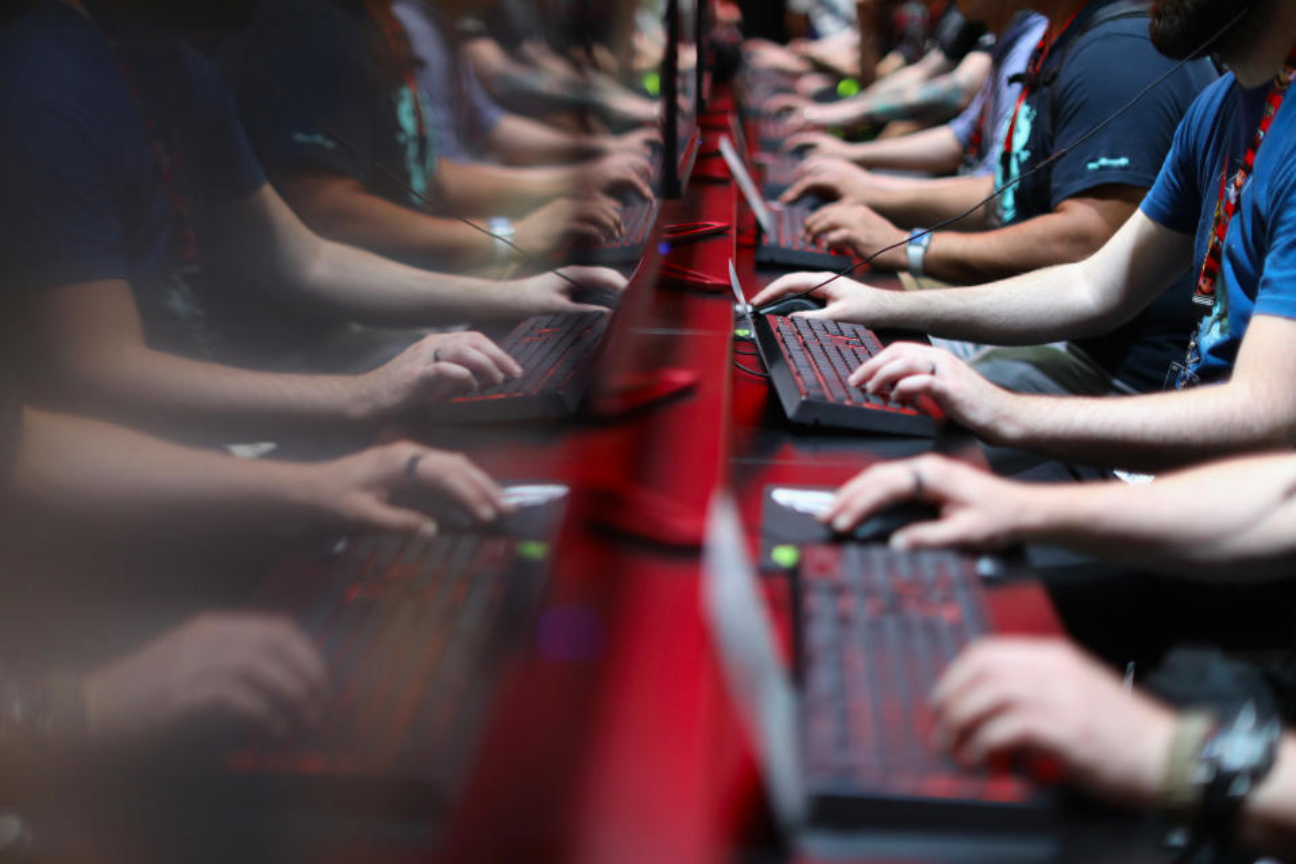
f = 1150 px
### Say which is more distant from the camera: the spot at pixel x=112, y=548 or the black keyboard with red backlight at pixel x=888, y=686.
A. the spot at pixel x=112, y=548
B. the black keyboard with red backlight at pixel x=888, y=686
B. the black keyboard with red backlight at pixel x=888, y=686

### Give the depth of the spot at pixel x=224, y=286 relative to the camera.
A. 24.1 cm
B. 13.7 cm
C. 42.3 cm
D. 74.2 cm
D. 74.2 cm

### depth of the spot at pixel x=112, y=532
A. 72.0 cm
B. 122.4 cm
A. 72.0 cm

